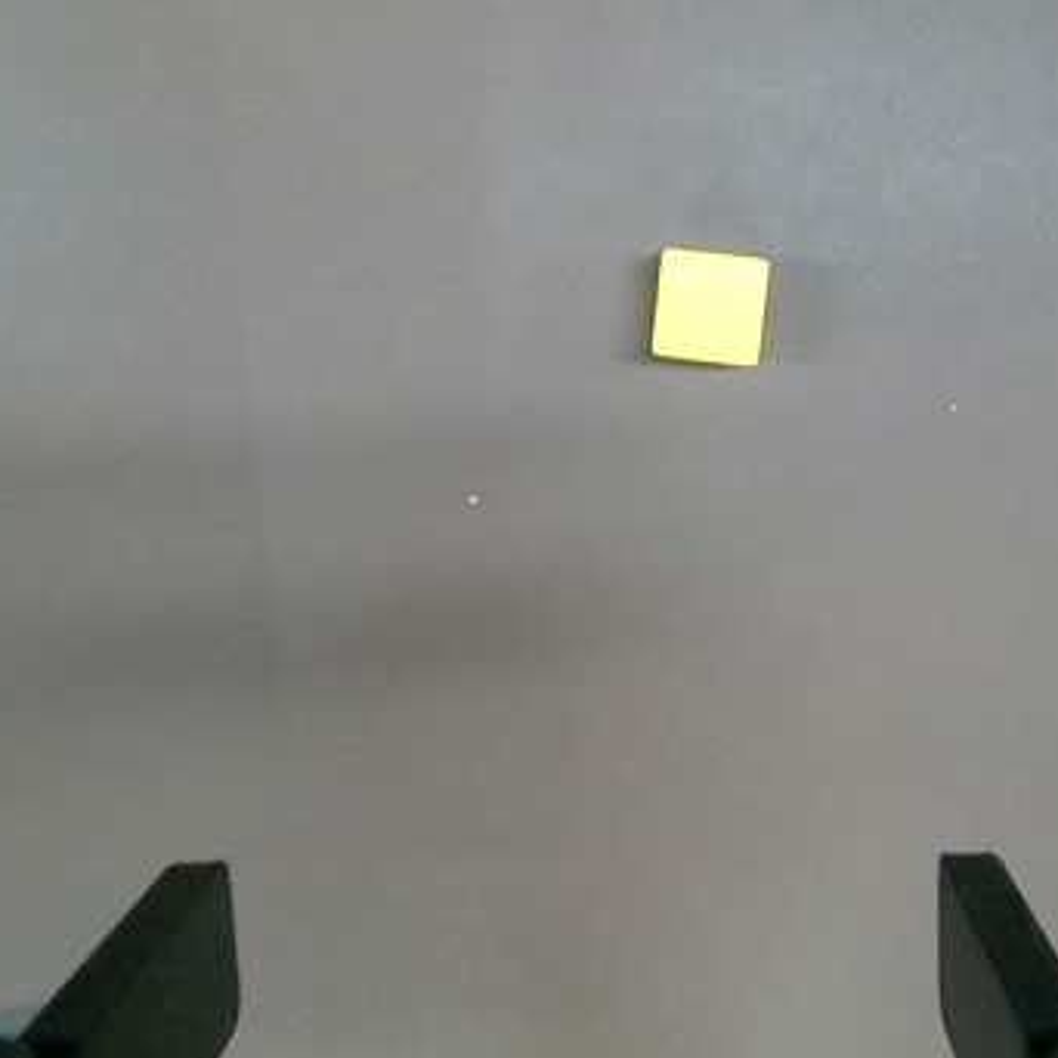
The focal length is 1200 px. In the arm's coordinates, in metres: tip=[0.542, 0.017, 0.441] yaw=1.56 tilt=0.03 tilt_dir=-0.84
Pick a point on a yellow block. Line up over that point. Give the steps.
Yellow block: pixel (709, 313)
Where the gripper would land: (654, 445)
Offset right in the picture ≈ 0.027 m
Offset up in the picture ≈ 0.066 m
Picture right, in the arm's axes = (cos(yaw), sin(yaw)) = (cos(1.56), sin(1.56)) = (0.011, 1.000)
Picture up, in the arm's axes = (-sin(yaw), cos(yaw)) = (-1.000, 0.011)
Move = offset right × picture right + offset up × picture up = 0.027 × (0.011, 1.000) + 0.066 × (-1.000, 0.011) = (-0.066, 0.028) m
Goal = tip + move = (0.542, 0.017) + (-0.066, 0.028) = (0.476, 0.045) m
Distance to move = √((-0.066)² + 0.028²) = 0.072 m
Lined up before moving (within 0.02 m)? 0.072 ≥ 0.02, so no
